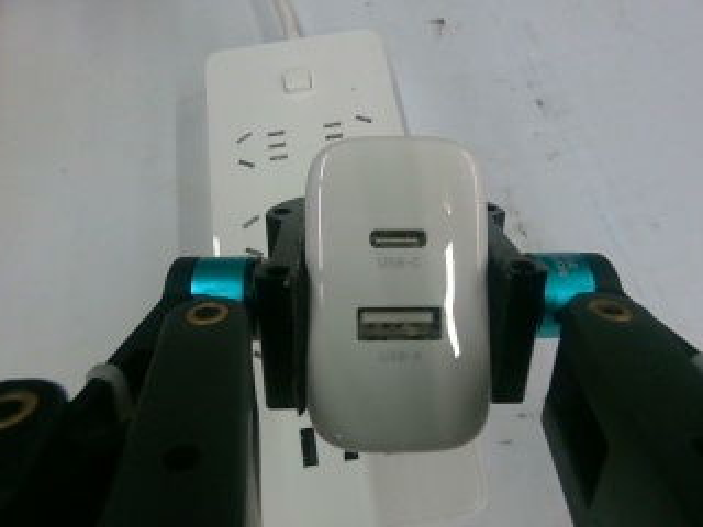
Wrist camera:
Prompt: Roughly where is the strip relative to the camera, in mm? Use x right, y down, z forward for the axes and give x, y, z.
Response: (-36, -75, 217)

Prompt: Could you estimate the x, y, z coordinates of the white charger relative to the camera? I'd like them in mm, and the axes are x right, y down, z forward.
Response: (11, 6, 94)

